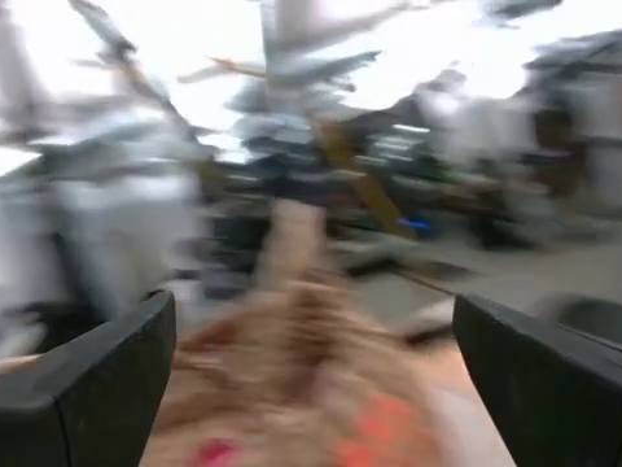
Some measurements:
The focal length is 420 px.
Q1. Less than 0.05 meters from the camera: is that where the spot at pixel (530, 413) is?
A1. no

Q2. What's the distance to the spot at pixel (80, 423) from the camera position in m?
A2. approx. 0.061 meters

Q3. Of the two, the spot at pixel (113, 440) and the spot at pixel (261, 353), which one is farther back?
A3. the spot at pixel (261, 353)

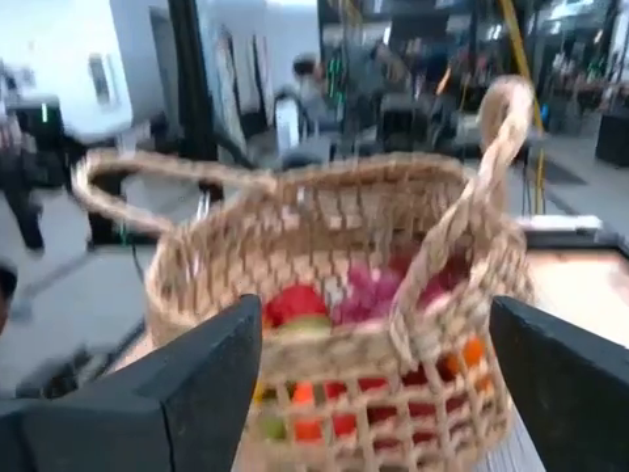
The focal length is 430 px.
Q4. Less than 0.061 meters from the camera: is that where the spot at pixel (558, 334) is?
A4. no

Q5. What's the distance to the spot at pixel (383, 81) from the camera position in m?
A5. approx. 0.601 meters

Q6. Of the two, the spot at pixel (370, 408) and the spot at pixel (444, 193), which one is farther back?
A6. the spot at pixel (444, 193)

